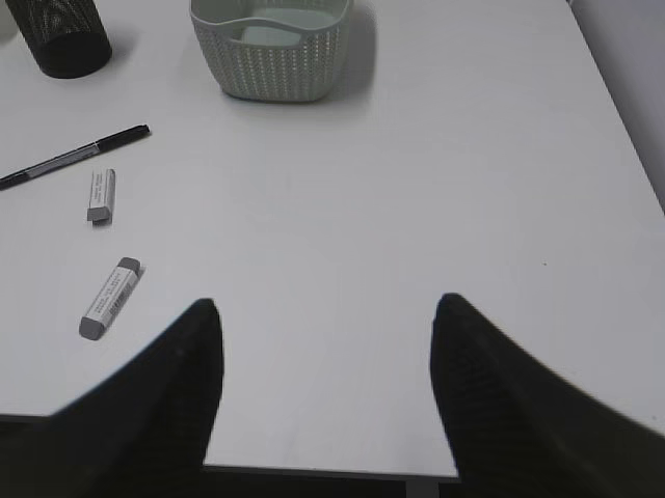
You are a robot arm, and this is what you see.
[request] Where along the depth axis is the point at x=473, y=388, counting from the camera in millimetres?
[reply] about 94 mm
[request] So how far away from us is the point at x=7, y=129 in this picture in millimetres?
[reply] about 501 mm
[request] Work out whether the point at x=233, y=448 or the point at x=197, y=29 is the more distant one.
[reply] the point at x=197, y=29
